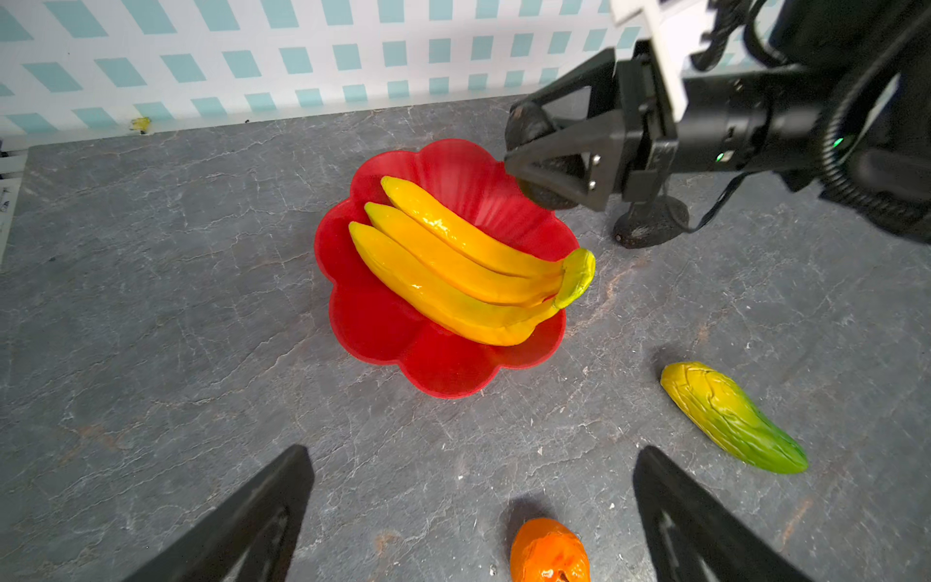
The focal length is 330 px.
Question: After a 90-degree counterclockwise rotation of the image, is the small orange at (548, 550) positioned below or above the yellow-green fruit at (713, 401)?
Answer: below

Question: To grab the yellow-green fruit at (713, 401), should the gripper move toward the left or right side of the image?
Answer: right

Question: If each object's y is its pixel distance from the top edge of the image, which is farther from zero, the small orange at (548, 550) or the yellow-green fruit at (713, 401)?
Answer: the small orange

